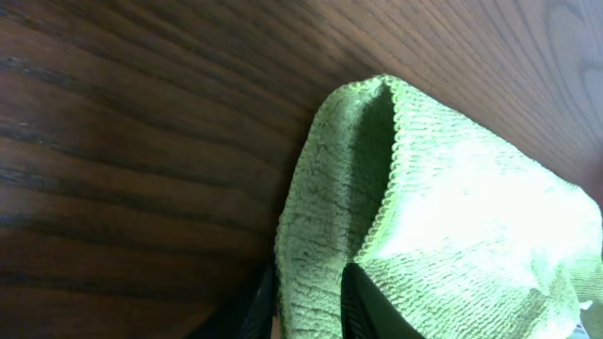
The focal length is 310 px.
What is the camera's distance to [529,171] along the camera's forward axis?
7.16 inches

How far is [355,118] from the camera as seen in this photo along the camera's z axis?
0.10 meters

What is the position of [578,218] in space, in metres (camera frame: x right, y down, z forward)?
(0.219, 0.039, 0.241)

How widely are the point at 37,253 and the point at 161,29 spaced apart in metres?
0.06

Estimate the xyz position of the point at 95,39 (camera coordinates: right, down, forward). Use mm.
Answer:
(-47, -30, 68)

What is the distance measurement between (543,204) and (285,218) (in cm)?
19.6

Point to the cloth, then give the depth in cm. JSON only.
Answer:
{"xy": [452, 217], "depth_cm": 13.1}

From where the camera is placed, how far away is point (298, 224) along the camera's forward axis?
0.314 ft

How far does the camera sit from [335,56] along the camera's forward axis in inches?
4.29

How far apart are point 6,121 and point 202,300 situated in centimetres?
6.2

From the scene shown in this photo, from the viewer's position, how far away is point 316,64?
4.10 inches

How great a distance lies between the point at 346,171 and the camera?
103 mm

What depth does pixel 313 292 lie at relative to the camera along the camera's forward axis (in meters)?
0.10

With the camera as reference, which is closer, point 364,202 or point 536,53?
point 364,202

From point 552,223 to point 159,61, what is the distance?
0.26m

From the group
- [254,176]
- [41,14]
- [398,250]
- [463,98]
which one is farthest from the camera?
[463,98]

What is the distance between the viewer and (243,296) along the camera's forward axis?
0.07 meters

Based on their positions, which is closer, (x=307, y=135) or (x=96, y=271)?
(x=96, y=271)
